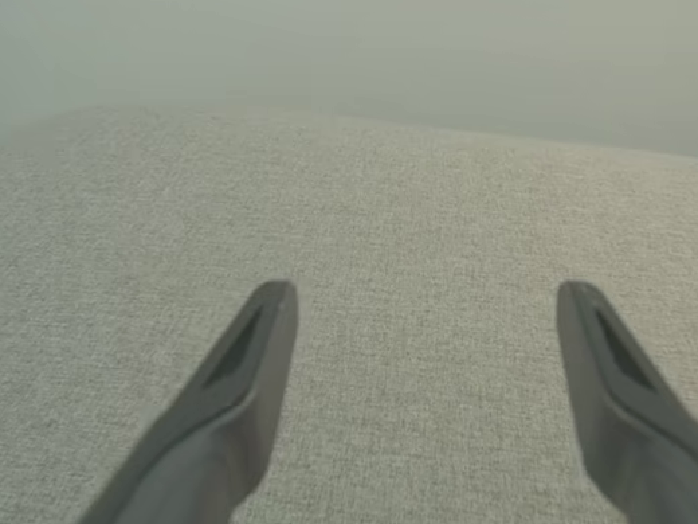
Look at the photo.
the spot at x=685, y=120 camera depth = 27.8 inches
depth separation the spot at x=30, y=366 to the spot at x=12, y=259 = 2.3 inches
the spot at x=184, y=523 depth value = 2.8 inches
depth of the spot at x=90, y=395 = 9.6 inches
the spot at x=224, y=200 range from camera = 13.9 inches
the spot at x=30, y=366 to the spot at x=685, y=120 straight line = 27.5 inches
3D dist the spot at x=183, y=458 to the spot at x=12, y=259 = 10.9 inches
